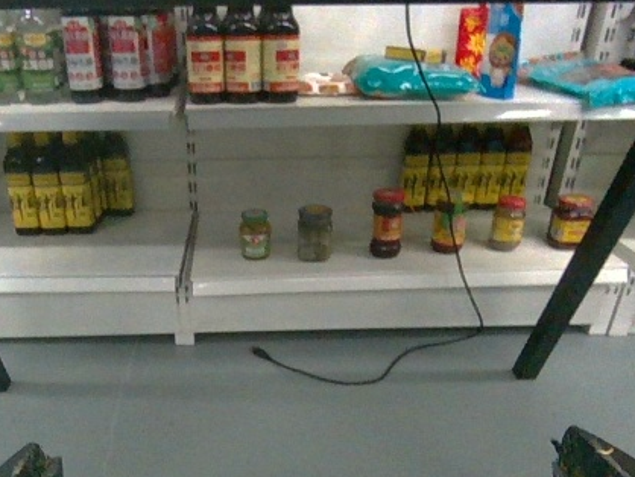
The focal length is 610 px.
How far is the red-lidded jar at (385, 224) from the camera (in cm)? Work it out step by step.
Real span ~ 14.5 cm
Endpoints: (384, 257), (388, 189)
Span in pixels = sqrt((388 - 384)**2 + (257 - 189)**2) = 68 px
Distance from the camera = focal length * real span / span in pixels = 610 * 14.5 / 68 = 130.1 cm
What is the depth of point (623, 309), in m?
1.321
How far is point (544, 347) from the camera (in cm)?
115.7
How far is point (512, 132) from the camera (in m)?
1.479
